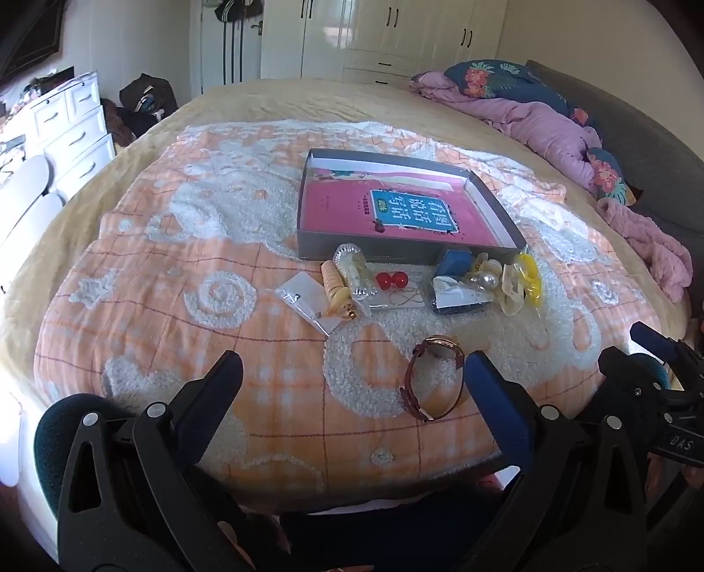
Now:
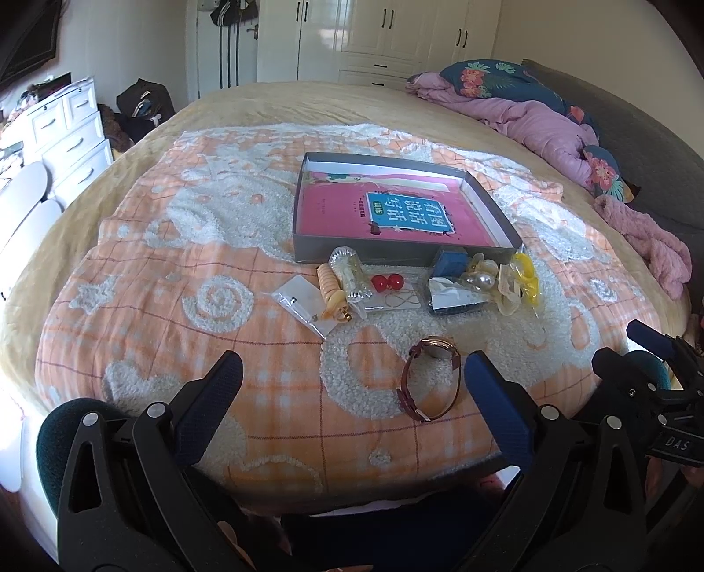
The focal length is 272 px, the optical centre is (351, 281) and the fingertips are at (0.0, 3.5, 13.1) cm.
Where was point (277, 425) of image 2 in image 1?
[279, 423]
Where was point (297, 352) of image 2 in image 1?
[300, 349]
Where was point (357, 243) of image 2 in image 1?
[361, 241]
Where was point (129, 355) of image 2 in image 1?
[129, 351]
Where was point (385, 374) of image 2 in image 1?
[389, 373]
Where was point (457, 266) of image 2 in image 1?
[462, 266]
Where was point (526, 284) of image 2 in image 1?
[530, 284]
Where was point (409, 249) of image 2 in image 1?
[413, 247]
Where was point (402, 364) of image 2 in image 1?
[405, 363]
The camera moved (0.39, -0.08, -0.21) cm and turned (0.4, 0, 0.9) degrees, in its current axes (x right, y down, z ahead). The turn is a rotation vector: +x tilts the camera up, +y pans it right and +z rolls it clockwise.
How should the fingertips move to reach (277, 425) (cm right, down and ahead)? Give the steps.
Match in image 1: (279, 423)
Lens distortion: too large to triangulate
Depth by eye ≈ 18.1 cm
Right of the camera ≈ -5.6 cm
Down from the camera ≈ 11.0 cm
From the fingertips = (right, down, depth) − fingertips = (-5.6, 11.0, 18.1) − (0.0, 3.5, 13.1) = (-5.6, 7.5, 5.0) cm
Between the fingers? no
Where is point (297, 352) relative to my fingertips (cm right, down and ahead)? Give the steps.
Match in image 1: (300, 349)
Lens distortion: small
Without the rotation = (300, 349) rotated by (-0.4, 0, -0.9) degrees = (301, 352)
Parallax in x = 301 − 297 = 4 px, too small to triangulate
Depth by eye ≈ 21.9 cm
Right of the camera ≈ -4.6 cm
Down from the camera ≈ 5.9 cm
From the fingertips = (right, down, depth) − fingertips = (-4.6, 5.9, 21.9) − (0.0, 3.5, 13.1) = (-4.6, 2.4, 8.8) cm
Between the fingers? no
